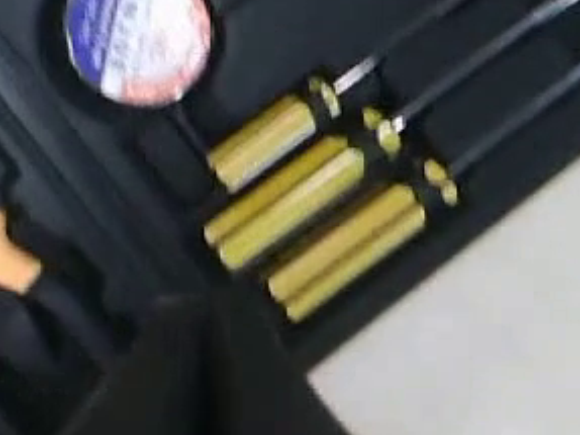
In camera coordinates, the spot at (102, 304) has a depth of 33.5 cm.
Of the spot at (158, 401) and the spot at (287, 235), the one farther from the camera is the spot at (287, 235).
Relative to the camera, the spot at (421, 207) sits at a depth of 36.4 cm.
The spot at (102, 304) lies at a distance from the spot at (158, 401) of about 25.1 cm.
